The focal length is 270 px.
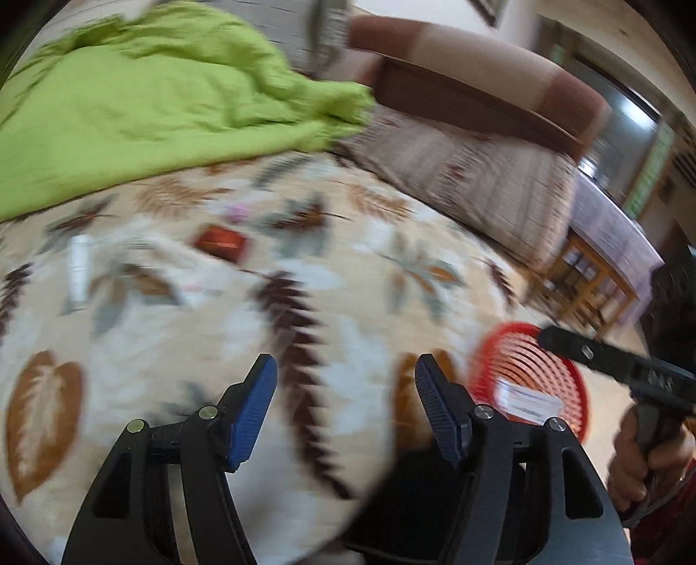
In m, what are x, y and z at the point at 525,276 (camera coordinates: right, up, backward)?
(0.388, 0.028, -0.490)

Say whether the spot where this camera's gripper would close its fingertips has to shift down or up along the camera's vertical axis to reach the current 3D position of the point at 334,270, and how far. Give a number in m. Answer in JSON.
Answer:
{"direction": "up", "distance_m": 0.058}

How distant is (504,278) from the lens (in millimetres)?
428

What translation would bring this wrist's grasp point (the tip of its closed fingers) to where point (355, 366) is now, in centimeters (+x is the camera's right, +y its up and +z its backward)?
(0.8, -3.4, -10.0)

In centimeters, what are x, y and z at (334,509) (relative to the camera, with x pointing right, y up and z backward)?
(-1.0, -16.4, -14.9)

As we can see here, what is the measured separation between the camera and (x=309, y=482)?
156mm

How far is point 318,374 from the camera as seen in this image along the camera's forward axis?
0.706 ft

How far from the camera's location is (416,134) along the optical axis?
615 mm

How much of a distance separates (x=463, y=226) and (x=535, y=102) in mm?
416

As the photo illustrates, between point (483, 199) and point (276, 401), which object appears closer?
point (276, 401)

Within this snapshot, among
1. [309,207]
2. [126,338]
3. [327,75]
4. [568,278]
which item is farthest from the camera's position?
[568,278]

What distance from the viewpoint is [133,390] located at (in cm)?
14.9

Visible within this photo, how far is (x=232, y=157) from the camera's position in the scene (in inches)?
17.94

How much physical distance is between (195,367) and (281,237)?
8.06 inches

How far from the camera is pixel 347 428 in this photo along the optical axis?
0.629 feet

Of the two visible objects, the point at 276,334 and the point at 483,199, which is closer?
the point at 276,334

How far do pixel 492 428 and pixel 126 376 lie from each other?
0.802ft

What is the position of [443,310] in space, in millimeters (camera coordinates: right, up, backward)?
(122, -27, -320)

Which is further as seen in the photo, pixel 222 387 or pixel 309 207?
pixel 309 207

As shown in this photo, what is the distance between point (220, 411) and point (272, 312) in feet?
0.580

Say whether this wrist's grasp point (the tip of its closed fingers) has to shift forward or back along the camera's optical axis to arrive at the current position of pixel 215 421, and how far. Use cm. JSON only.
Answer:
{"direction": "back", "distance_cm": 6.0}

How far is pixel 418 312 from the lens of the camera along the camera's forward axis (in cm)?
30.4

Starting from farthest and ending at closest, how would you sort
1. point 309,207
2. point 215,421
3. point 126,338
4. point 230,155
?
point 230,155, point 309,207, point 126,338, point 215,421

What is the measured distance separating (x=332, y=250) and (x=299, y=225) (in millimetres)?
66

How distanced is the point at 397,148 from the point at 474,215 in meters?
0.255

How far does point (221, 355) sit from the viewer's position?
20.1 cm

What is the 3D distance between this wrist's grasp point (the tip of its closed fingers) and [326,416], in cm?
9.1
